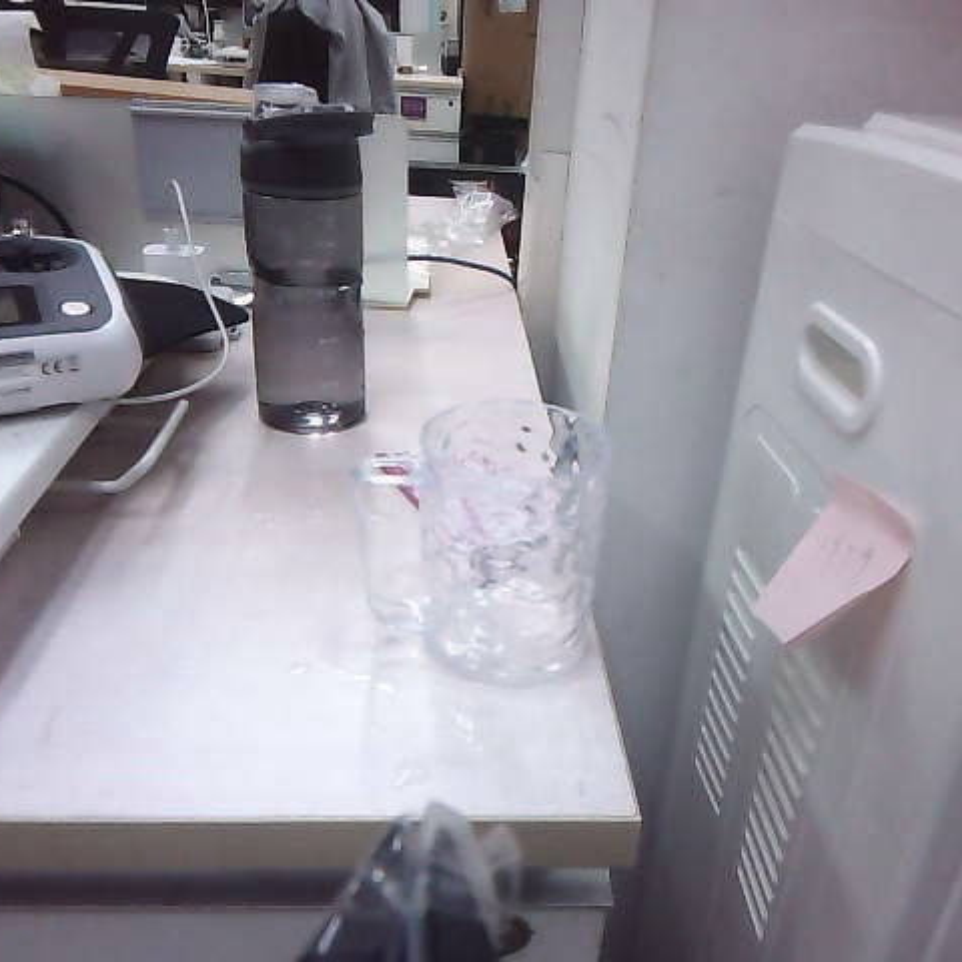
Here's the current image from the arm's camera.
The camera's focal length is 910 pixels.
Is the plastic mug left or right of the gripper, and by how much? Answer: right by 0.9cm
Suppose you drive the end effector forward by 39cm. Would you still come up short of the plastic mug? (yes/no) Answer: no
